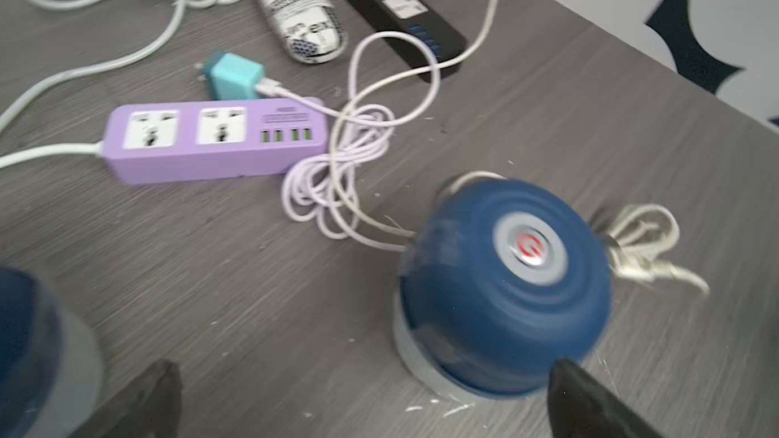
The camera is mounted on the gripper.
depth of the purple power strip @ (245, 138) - 0.279 meters.
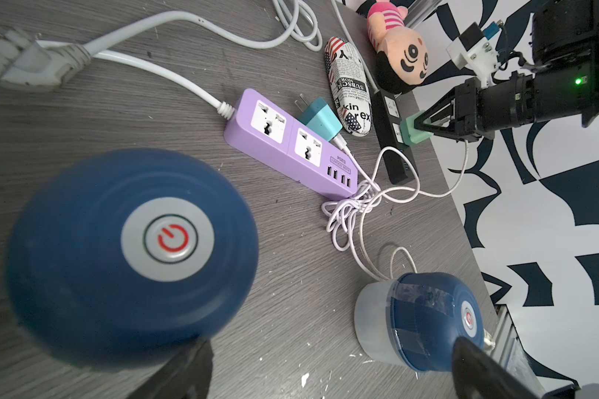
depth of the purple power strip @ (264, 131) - 0.242 meters.
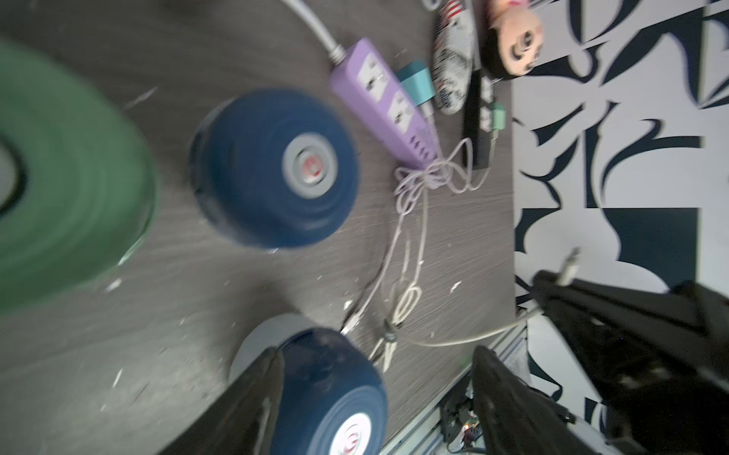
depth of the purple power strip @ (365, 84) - 0.260 meters.
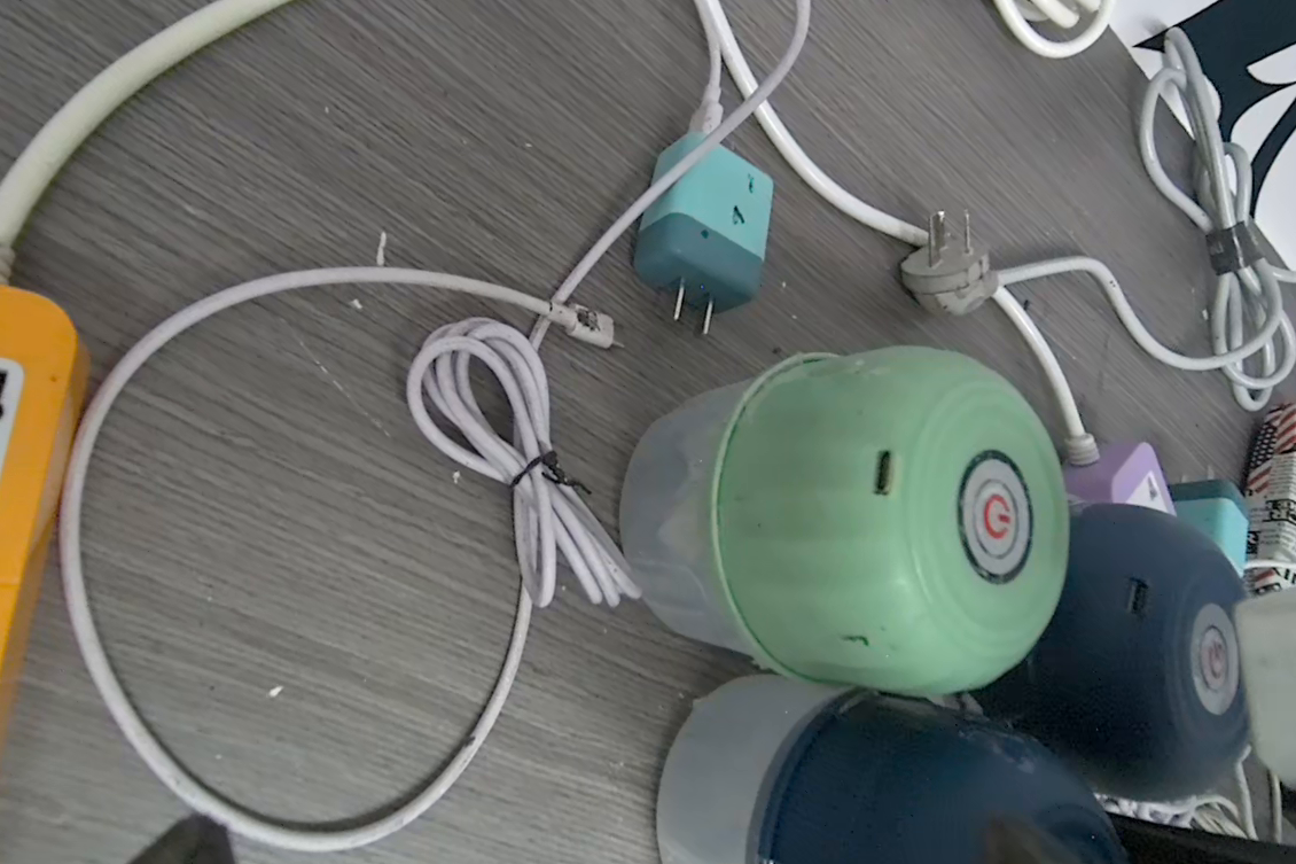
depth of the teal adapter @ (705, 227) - 0.255 meters.
